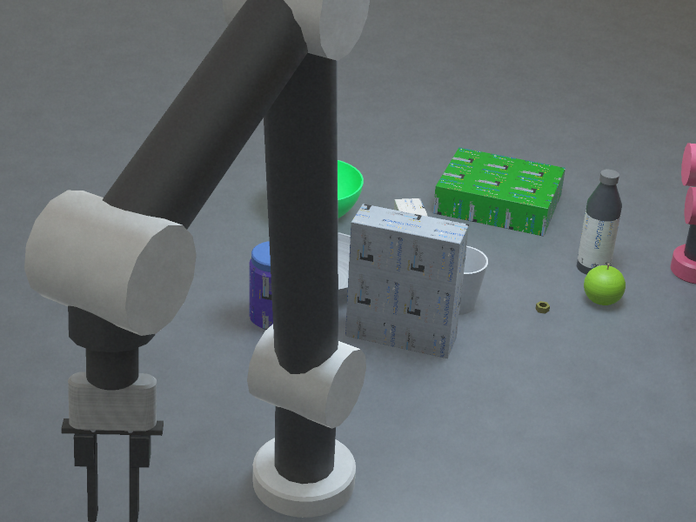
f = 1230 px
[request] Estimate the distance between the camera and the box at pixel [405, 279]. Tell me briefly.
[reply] I'd say 5.9ft.
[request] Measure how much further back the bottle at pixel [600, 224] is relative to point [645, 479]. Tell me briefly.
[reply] My estimate is 1.2ft.
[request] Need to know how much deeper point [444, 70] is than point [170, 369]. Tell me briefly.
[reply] My estimate is 3.1ft.
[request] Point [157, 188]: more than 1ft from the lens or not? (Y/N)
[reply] Y
